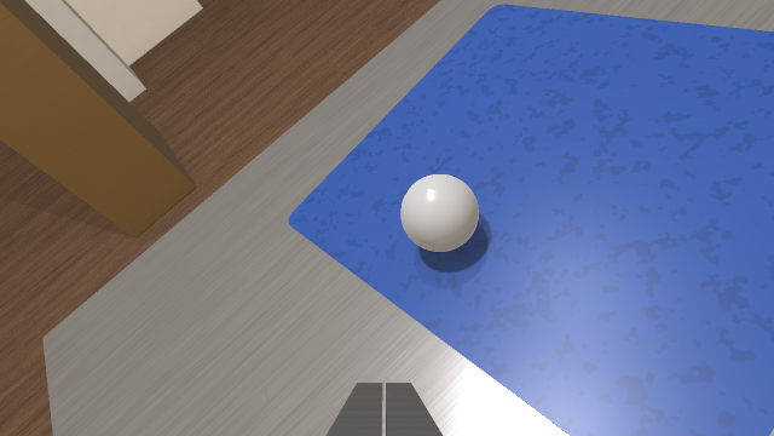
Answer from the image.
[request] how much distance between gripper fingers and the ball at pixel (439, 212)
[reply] Approx. 14.0 cm.
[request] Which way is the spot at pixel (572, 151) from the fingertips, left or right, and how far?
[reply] 11.0 cm right.
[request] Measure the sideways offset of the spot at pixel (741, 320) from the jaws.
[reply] 14.6 cm right.
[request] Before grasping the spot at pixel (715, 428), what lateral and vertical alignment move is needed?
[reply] 12.3 cm right; 4.1 cm down.
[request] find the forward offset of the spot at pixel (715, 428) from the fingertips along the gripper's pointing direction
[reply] Approx. 5.8 cm.
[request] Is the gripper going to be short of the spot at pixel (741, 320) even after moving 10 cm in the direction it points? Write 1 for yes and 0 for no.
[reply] 0
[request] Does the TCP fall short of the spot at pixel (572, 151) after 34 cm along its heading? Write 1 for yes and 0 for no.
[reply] 0
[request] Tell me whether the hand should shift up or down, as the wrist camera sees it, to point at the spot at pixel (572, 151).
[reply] Up.
